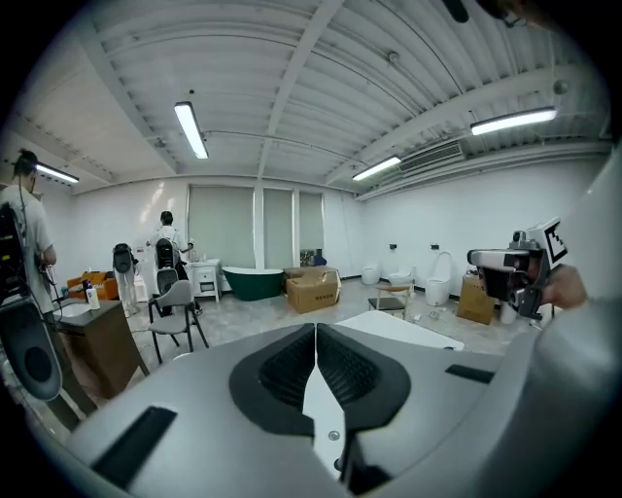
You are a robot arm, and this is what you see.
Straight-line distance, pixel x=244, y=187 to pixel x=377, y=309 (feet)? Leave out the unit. 12.4
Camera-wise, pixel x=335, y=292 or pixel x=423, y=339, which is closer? pixel x=423, y=339
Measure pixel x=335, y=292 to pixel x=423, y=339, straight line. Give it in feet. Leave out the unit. 6.2
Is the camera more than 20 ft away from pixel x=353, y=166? No.
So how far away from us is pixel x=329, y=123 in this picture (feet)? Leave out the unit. 5.8
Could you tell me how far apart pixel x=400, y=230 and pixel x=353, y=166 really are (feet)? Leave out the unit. 7.0
